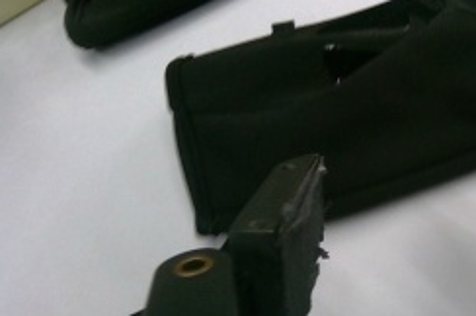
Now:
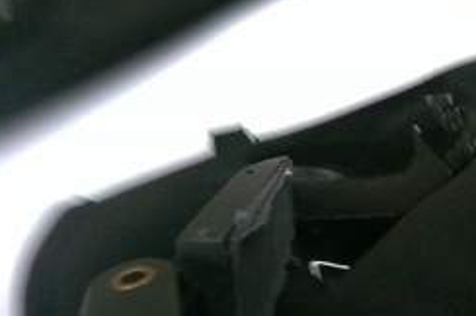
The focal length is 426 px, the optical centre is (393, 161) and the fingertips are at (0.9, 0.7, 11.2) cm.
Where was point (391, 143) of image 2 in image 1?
[393, 18]
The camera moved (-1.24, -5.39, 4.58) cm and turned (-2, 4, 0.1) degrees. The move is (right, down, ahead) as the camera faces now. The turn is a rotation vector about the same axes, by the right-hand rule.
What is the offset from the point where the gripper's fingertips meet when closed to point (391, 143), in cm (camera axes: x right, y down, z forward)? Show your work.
In image 1: (393, 18)
Lens distortion: small
Corrected for the turn = (393, 18) rotated by (2, -4, -0.1) degrees = (363, 1)
Shift in y = 1 - 143 = -142 px
Pixels from centre = 1 - 161 = -160 px
Depth = (focal length * move down - pixels from centre * move ahead) / shift = (426 * (-5.39) - (-160) * 4.58) / (-142) = (-2296.14 - (-732.8)) / (-142) = -1563.34 / (-142) = 11.0 cm
Right of the camera = (x - centre x) * depth / focal length = (391 - 393) * 11.0 / 426 = -0.1 cm
Down from the camera = (y - centre y) * depth / focal length = (143 - 161) * 11.0 / 426 = -0.5 cm
From the fingertips = (right, down, depth) - fingertips = (-0.1, -0.5, 11.0) - (0.9, 0.7, 11.2) = (-1.0, -1.2, -0.2) cm
Between the fingers? maybe
